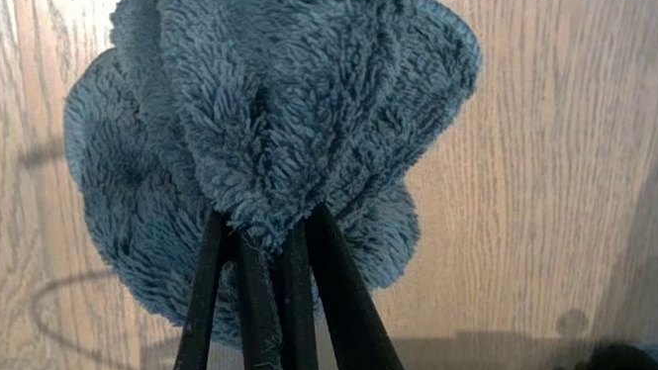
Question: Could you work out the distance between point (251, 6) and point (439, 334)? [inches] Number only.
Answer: 20.1

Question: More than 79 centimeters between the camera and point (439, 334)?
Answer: No.

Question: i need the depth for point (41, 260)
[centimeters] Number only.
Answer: 50.8

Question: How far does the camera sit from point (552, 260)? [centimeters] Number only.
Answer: 58.2

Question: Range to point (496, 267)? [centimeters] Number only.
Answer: 57.7

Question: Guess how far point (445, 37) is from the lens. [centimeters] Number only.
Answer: 14.8

